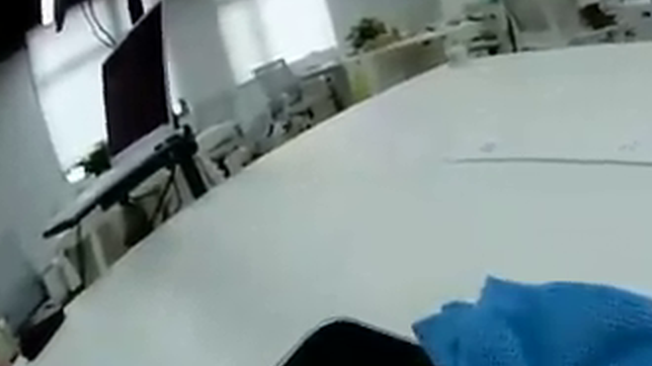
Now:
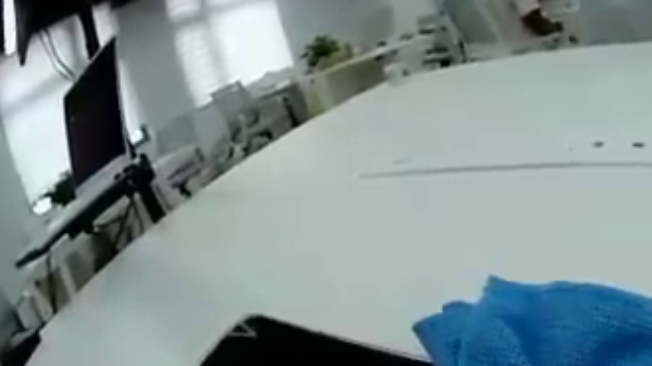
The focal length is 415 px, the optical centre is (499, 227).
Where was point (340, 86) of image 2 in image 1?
[387, 67]
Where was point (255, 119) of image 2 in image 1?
[298, 98]
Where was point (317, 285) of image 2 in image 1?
[417, 285]
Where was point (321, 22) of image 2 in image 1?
[367, 4]
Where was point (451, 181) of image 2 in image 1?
[559, 173]
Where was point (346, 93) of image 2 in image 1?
[392, 77]
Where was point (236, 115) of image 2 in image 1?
[278, 93]
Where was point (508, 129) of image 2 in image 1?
[607, 121]
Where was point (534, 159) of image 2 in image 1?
[648, 156]
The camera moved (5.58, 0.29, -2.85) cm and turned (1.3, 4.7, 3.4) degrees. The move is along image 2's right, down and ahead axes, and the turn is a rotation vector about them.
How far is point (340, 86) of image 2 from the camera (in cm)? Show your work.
Match in image 1: (387, 67)
Lens distortion: too large to triangulate
Depth by eye: about 333.3 cm
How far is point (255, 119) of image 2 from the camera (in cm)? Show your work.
Match in image 1: (298, 98)
Lens distortion: too large to triangulate
Depth by eye: about 332.5 cm
